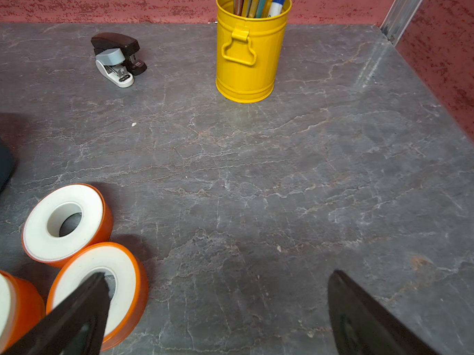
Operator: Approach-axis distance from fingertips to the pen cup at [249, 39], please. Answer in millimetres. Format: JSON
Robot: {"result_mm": 233}
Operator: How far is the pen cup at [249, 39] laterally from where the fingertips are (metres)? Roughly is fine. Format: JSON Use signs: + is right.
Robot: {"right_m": 0.04}
